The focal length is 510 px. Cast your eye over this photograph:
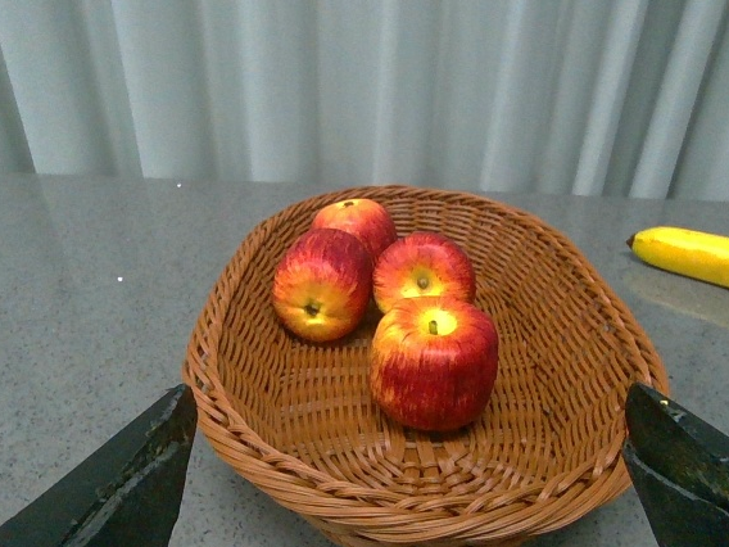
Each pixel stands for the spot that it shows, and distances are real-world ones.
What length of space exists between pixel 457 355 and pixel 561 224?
390 mm

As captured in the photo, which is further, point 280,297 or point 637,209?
point 637,209

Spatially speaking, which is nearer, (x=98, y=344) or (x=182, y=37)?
(x=98, y=344)

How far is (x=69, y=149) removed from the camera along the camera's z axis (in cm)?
67.7

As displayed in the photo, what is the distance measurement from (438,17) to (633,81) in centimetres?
24.6

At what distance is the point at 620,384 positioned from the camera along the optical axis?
25.0 centimetres

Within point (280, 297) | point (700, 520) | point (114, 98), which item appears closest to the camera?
point (700, 520)

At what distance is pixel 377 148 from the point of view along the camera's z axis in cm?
64.8

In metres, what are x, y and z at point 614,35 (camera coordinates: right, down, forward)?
(0.280, -0.267, 0.581)

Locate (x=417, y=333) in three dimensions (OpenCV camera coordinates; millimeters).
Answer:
(26, 29, 252)

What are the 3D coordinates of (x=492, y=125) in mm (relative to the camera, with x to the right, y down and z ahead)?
(157, -182, 636)

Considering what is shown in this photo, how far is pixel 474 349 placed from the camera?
9.66 inches

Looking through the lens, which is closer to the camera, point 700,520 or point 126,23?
point 700,520

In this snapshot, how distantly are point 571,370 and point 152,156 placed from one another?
582mm

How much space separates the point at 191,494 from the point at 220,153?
0.55 m

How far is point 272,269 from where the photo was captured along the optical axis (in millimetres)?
365

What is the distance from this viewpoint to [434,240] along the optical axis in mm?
326

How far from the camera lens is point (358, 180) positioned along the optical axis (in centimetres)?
69.2

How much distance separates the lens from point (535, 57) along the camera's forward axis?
60.2 centimetres

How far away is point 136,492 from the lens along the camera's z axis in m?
0.07

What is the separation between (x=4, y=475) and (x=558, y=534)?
0.912ft

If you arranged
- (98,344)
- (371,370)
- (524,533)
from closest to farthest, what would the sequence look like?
(524,533), (371,370), (98,344)

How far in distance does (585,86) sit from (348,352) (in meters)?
0.49
